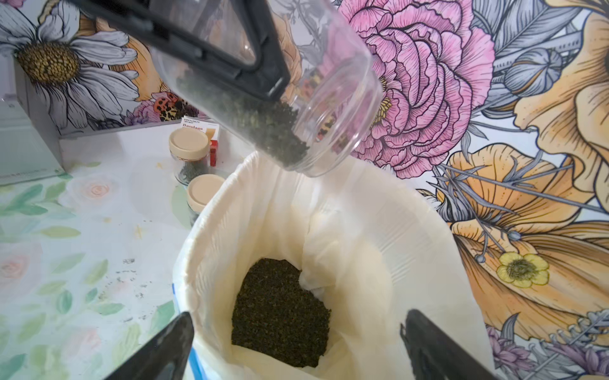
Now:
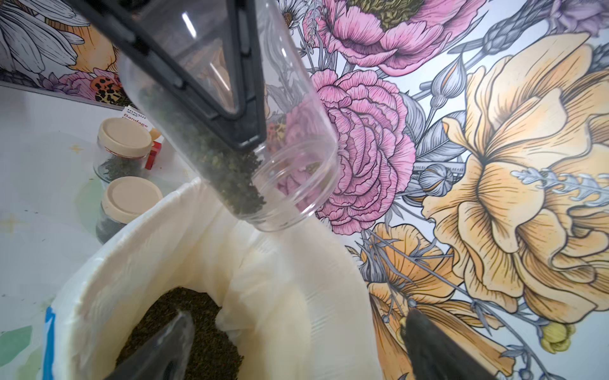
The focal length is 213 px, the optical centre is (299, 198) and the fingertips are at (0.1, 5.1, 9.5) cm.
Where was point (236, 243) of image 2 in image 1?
[299, 210]
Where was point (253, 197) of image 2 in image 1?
[296, 145]
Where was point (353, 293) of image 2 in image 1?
[431, 234]
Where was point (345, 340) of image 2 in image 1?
[430, 283]
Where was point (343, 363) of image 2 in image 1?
[431, 304]
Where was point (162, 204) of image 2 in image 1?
[225, 187]
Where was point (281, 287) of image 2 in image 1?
[351, 243]
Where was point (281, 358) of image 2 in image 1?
[366, 308]
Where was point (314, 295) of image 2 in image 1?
[387, 246]
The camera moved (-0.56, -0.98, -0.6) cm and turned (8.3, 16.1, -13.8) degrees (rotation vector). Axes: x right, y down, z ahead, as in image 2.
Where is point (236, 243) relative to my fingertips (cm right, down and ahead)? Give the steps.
Same point in image 1: (299, 210)
Lens distortion: small
With the camera's turn undone = (299, 210) rotated by (-8.3, -16.1, 13.8) degrees = (230, 235)
Parallax in y = 235 - 243 = -8 px, too small to triangulate
Depth ≈ 32.1 cm
Right of the camera ≈ -9.5 cm
Down from the camera ≈ 6.3 cm
From the fingertips = (right, down, depth) - fingertips = (-9.5, 6.3, 32.1) - (0.1, 5.1, 9.5) = (-9.6, 1.2, 22.6) cm
Between the fingers? no
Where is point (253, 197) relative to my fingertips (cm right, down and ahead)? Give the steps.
Same point in image 1: (296, 145)
Lens distortion: small, but non-square pixels can throw off triangulation
Depth ≈ 10.9 cm
Right of the camera = (x - centre x) · depth / focal length = (253 - 299) · 10.9 / 213 = -2.4 cm
Down from the camera = (y - centre y) · depth / focal length = (197 - 198) · 10.9 / 213 = -0.1 cm
From the fingertips = (right, down, depth) - fingertips = (-2.4, -0.1, 10.9) - (0.1, 5.1, 9.5) = (-2.5, -5.2, 1.4) cm
Between the fingers? no
